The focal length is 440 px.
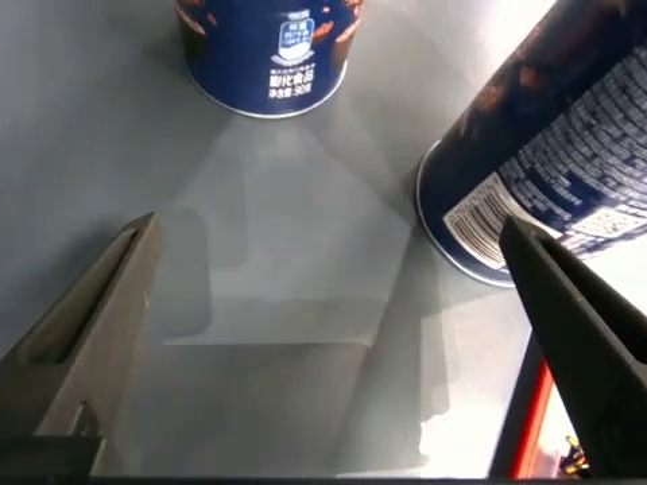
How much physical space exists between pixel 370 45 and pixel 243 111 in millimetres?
68

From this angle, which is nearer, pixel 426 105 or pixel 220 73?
pixel 220 73

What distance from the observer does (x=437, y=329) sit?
155mm

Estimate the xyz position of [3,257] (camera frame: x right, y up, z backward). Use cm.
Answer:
(-10.8, -0.5, -14.3)

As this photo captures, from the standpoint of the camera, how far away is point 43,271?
0.469ft

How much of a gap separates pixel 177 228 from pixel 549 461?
0.149 metres

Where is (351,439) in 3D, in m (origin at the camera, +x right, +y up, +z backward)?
(0.009, -0.062, -0.138)

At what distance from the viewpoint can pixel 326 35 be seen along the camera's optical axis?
0.464 ft

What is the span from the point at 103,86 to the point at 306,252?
0.105m

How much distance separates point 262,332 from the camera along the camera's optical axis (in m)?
0.147

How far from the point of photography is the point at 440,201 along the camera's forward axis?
0.154m

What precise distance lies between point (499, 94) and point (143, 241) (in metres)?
0.102

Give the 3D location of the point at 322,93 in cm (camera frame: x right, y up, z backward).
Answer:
(0.0, 5.8, -17.3)

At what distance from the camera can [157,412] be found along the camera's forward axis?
0.133 metres

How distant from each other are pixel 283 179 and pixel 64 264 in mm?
82

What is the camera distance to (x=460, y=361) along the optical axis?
0.501ft

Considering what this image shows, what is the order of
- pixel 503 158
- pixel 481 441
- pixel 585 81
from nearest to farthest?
pixel 585 81
pixel 503 158
pixel 481 441

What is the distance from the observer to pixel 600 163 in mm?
101

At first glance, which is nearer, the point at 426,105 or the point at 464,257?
the point at 464,257

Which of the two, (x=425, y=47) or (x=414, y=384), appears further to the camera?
(x=425, y=47)

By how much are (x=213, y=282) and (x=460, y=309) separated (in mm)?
87

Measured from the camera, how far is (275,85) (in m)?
0.156

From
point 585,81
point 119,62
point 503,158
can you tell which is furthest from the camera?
point 119,62
